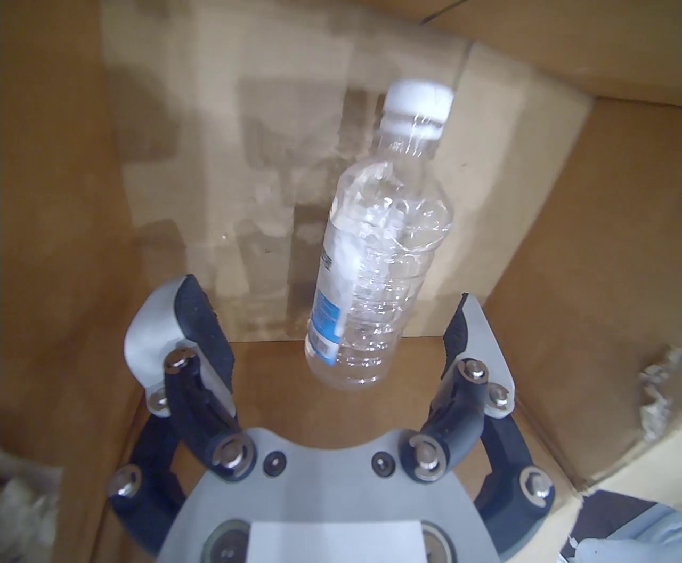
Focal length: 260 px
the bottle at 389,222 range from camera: 11 cm
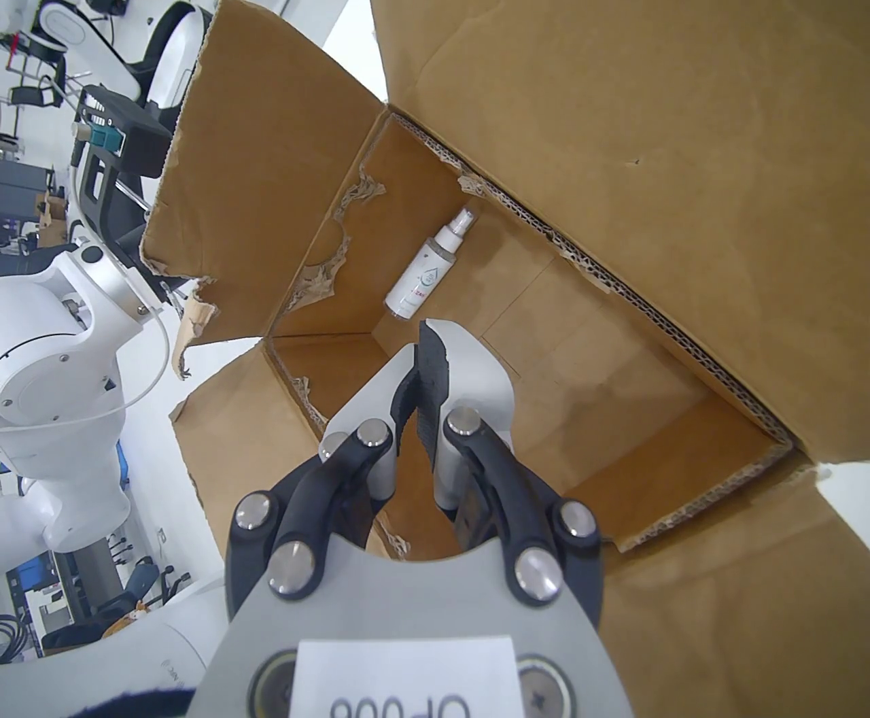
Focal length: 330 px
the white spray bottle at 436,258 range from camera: 34 cm
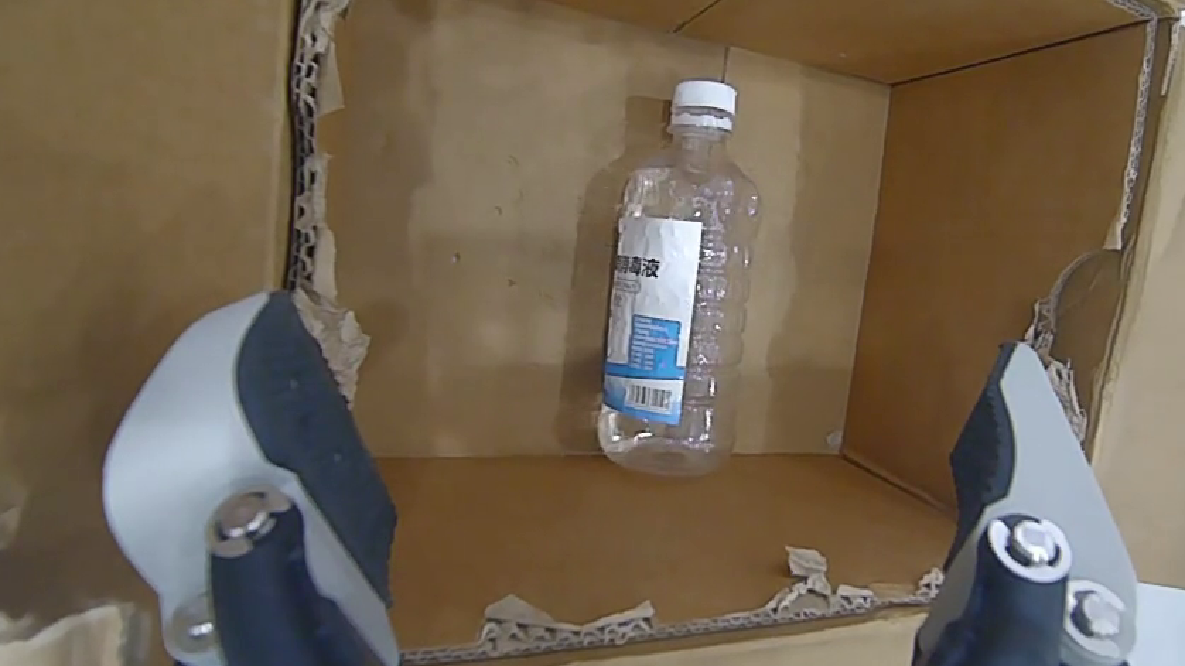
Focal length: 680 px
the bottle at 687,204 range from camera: 30 cm
